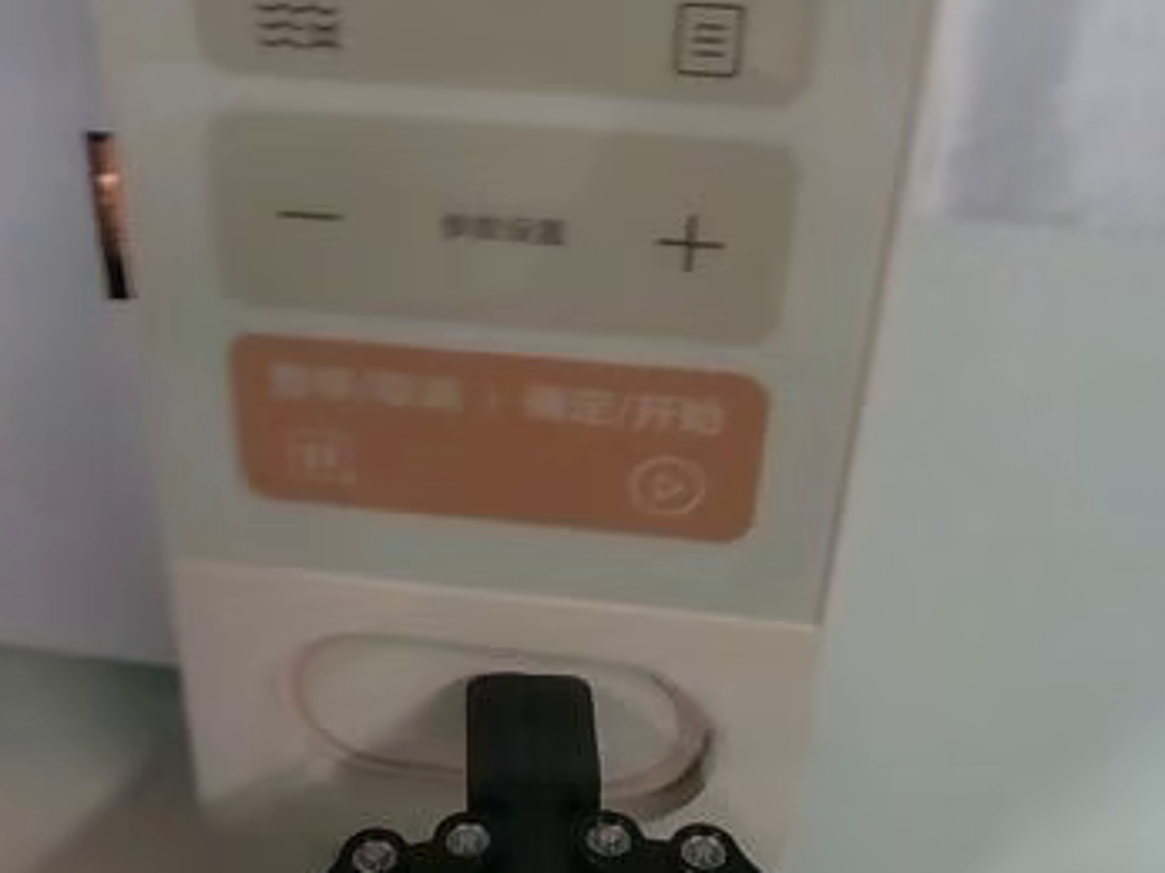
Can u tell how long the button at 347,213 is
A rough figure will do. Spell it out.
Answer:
Fifty-eight millimetres.
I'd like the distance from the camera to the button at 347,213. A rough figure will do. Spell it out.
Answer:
One hundred thirty-six millimetres.
